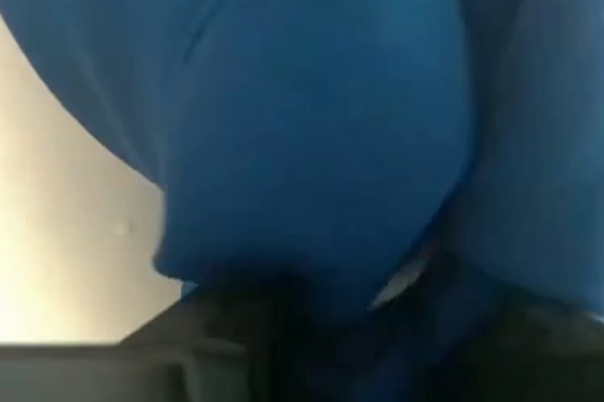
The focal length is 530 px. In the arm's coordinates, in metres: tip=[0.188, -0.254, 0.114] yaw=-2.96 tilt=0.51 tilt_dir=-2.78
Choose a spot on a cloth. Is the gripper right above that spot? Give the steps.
Cloth: at (317, 115)
Where the gripper would land: (331, 250)
Gap right in the image ≈ -0.007 m
Gap up in the image ≈ 0.030 m
Image right, in the arm's axes = (cos(yaw), sin(yaw)) = (cos(-2.96), sin(-2.96)) = (-0.984, -0.181)
Image up, in the arm's axes = (-sin(yaw), cos(yaw)) = (0.181, -0.984)
Move = gap right * image right + gap up * image up = -0.007 * (-0.984, -0.181) + 0.030 * (0.181, -0.984) = (0.012, -0.028) m
New position = tip + move = (0.188, -0.254) + (0.012, -0.028) = (0.200, -0.282) m
Distance to move = sqrt(0.012^2 + (-0.028)^2) = 0.030 m
Lined up (within 0.02 m)? 0.030 >= 0.02, so no
